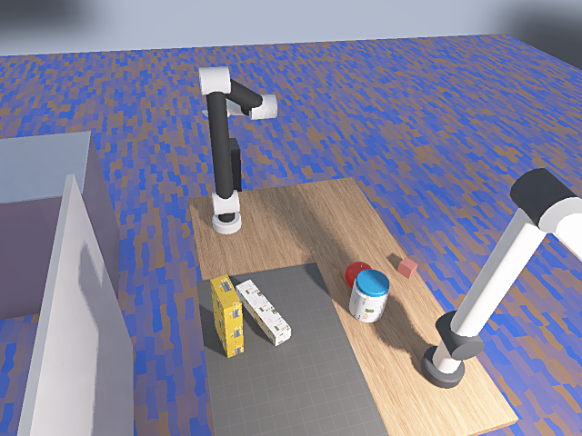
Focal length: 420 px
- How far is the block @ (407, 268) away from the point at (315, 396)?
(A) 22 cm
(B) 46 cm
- (B)
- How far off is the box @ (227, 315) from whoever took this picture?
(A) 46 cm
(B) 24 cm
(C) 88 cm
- (C)
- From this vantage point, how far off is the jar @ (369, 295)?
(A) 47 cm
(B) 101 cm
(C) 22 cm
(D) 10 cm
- (B)
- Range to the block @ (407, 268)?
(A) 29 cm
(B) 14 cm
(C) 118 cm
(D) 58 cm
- (C)
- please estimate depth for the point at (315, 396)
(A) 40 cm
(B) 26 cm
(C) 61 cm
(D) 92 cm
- (D)
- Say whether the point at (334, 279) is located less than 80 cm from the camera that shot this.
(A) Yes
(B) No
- (B)
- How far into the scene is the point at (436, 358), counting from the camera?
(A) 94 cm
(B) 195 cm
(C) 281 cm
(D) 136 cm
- (A)
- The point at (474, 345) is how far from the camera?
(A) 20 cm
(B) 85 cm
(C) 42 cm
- (B)
